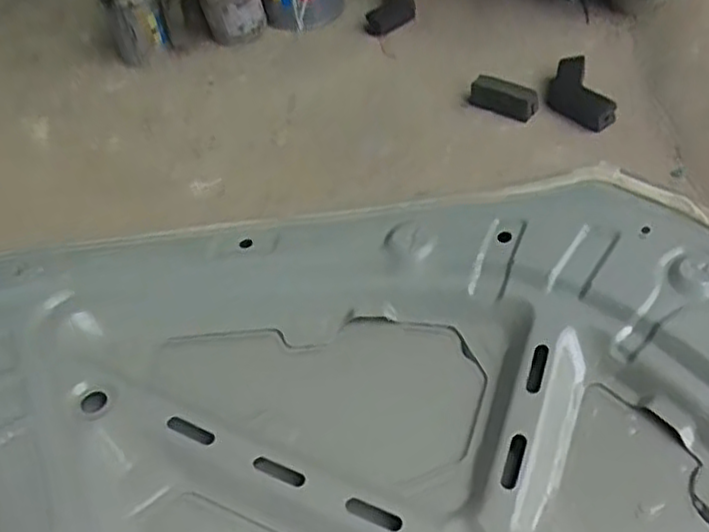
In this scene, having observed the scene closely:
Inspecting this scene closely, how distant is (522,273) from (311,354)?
179 millimetres

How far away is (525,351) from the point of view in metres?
0.543

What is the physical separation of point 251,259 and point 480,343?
0.207 m

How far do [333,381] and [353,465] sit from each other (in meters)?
0.078

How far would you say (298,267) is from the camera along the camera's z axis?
0.625 meters

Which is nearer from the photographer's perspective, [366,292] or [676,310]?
[676,310]

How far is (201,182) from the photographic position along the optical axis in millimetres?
1118

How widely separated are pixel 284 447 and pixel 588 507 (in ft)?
0.684

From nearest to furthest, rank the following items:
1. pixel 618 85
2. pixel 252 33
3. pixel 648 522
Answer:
pixel 648 522 < pixel 618 85 < pixel 252 33

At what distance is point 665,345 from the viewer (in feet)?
1.707

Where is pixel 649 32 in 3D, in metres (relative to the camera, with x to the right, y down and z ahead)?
(0.500, -0.396, 1.250)

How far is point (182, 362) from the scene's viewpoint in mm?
587

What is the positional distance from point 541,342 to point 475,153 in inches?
24.31

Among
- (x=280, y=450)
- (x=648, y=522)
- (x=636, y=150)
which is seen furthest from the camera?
(x=636, y=150)

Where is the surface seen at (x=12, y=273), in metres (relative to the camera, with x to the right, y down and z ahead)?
(-0.283, 0.006, 0.610)

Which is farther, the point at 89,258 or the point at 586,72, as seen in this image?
the point at 586,72

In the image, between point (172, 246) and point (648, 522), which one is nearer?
point (648, 522)

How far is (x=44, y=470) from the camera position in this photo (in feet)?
1.672

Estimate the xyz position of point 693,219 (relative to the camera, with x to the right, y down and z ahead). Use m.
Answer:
(0.264, -0.036, 0.574)

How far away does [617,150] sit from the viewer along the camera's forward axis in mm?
1062

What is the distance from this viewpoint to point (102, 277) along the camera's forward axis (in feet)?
2.005

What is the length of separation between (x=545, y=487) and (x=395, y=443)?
10.7cm

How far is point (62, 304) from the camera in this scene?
0.604 m
